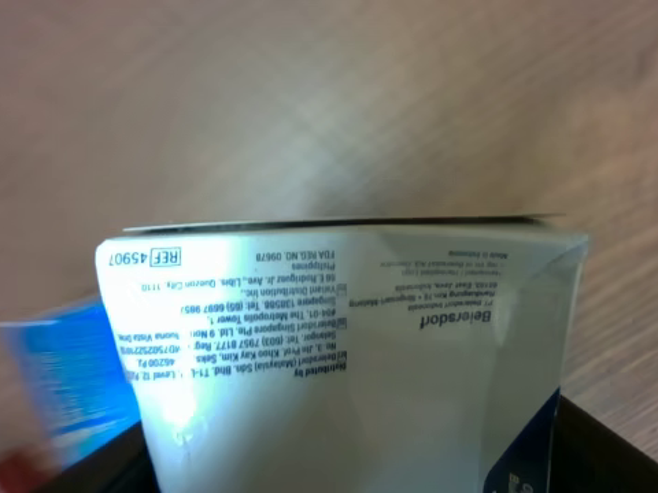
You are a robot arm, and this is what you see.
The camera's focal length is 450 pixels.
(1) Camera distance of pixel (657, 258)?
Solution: 0.186 m
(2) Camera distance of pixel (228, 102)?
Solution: 0.197 m
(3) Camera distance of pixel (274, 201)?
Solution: 0.200 m
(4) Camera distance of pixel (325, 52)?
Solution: 0.191 m
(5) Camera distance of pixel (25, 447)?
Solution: 0.226 m
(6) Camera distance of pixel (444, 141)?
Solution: 0.190 m
